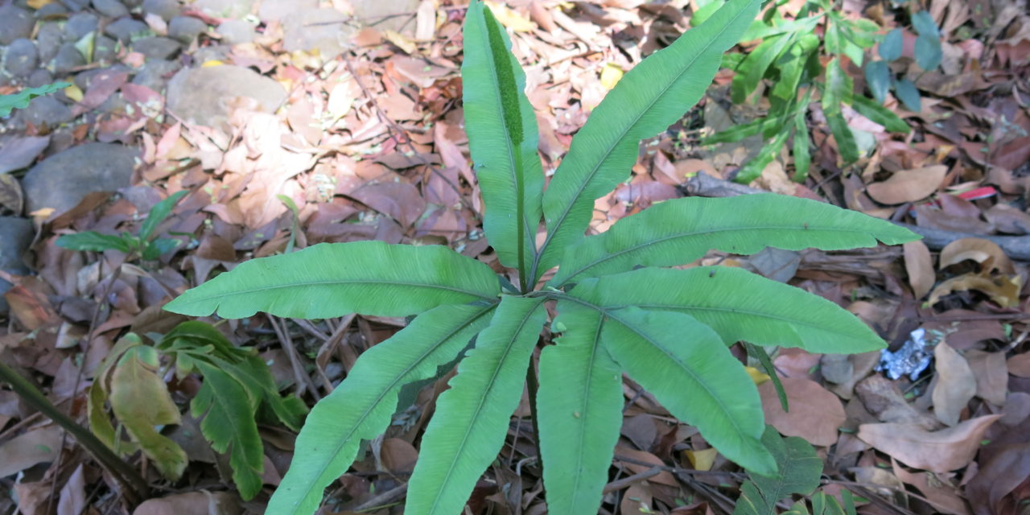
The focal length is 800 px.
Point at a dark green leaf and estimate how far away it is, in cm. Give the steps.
Location: (722, 234)
Opposite edges: (565, 256), (914, 234)
Apparent span = sqrt((914 - 565)^2 + (256 - 234)^2) = 350 px
Actual span: about 18.6 cm
Distance = focal length * actual span / apparent span = 800 * 18.6 / 350 = 42.5 cm
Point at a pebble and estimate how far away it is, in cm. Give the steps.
Location: (84, 177)
Opposite edges: (25, 194), (138, 154)
Apparent span = sqrt((138 - 25)^2 + (194 - 154)^2) = 120 px
Actual span: about 12.9 cm
Distance = focal length * actual span / apparent span = 800 * 12.9 / 120 = 86.0 cm
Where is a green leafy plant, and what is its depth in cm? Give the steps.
Location: (214, 400)
Opposite edges: (92, 383), (301, 420)
Apparent span = sqrt((301 - 92)^2 + (420 - 383)^2) = 212 px
Actual span: about 13.9 cm
Distance = focal length * actual span / apparent span = 800 * 13.9 / 212 = 52.5 cm
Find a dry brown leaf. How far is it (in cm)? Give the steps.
Location: (928, 443)
Opposite edges: (858, 437), (978, 443)
Apparent span = sqrt((978 - 858)^2 + (443 - 437)^2) = 120 px
Actual span: about 9.1 cm
Distance = focal length * actual span / apparent span = 800 * 9.1 / 120 = 60.7 cm
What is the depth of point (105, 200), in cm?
83.5
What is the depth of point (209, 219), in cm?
80.9
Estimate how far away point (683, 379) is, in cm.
36.3
